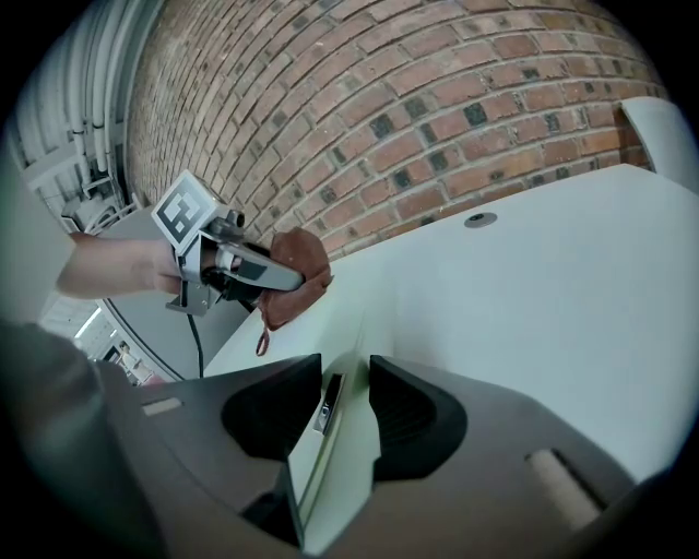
What's the distance to the surface at (333, 420) from the camera position in inches?
3.3 inches.
What is the depth value of the surface at (279, 165) in inches?
14.8 inches.
which is nearer, the surface at (407, 253) or the surface at (334, 273)
The surface at (407, 253).
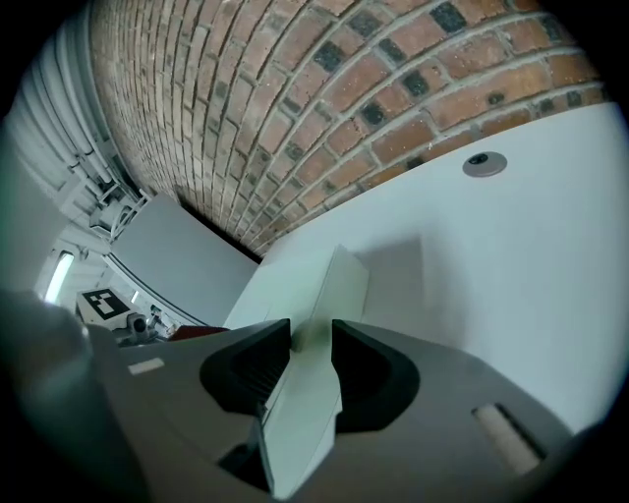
What's the distance to the surface at (306, 242) from the camera position in inches?
15.4 inches.
What is the depth value of the surface at (259, 329) in inches?
3.2 inches.
which is nearer, the surface at (290, 119) or the surface at (316, 322)
The surface at (316, 322).
